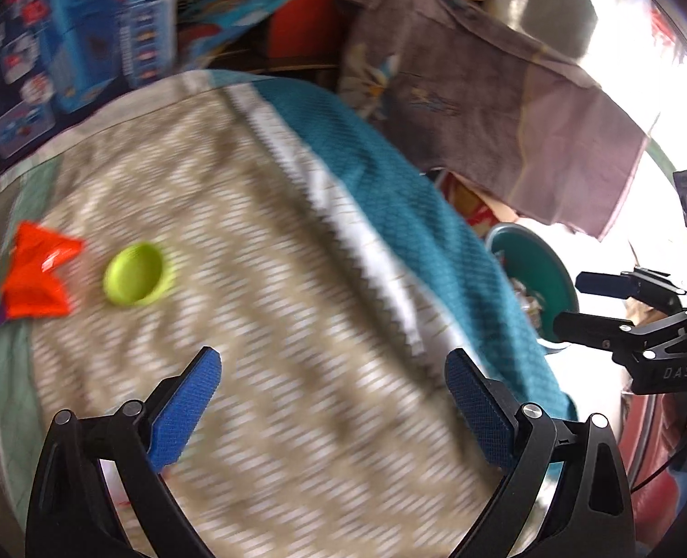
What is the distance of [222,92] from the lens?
34.0 cm

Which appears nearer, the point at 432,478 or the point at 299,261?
the point at 432,478

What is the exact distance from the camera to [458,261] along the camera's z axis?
0.277 m

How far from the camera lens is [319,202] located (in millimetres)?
243

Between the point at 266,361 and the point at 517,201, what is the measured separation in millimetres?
643

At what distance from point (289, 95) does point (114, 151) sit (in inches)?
10.61

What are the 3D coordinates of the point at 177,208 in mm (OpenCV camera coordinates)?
(-149, -63, 216)

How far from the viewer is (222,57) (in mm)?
459

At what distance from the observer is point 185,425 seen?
0.073 metres

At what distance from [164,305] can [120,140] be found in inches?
10.97

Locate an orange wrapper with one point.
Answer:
(35, 276)

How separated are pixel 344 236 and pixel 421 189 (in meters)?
0.155

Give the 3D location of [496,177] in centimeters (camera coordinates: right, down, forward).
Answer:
(31.9, -20.6, 49.3)

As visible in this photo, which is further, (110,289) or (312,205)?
(312,205)

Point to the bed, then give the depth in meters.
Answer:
(292,343), 0.181 meters

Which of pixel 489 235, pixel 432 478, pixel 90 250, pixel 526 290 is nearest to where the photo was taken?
pixel 432 478

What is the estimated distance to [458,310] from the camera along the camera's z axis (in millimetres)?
224

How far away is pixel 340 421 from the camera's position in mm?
160

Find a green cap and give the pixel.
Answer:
[136, 275]

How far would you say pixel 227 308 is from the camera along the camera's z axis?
184 mm
